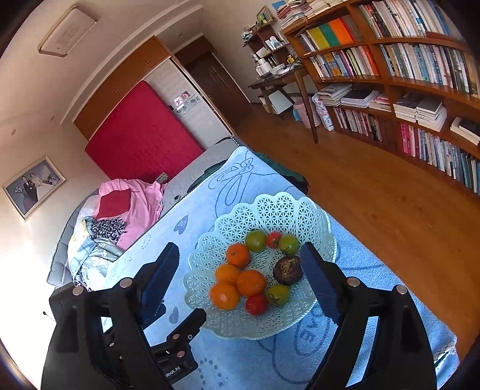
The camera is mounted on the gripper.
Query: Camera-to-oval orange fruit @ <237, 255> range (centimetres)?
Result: approx. 26.1 cm
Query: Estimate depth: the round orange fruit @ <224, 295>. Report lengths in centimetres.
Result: approx. 20.9 cm
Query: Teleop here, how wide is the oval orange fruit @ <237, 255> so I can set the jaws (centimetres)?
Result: approx. 3.7 cm
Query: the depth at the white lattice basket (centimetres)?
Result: approx. 25.2 cm
